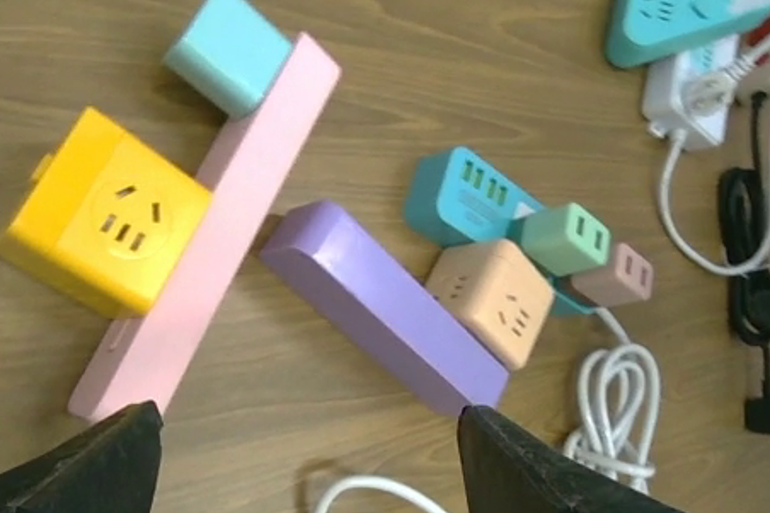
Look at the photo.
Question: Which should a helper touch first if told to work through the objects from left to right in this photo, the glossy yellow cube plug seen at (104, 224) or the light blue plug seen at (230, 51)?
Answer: The glossy yellow cube plug

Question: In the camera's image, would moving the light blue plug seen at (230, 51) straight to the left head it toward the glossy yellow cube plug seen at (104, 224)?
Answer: Yes

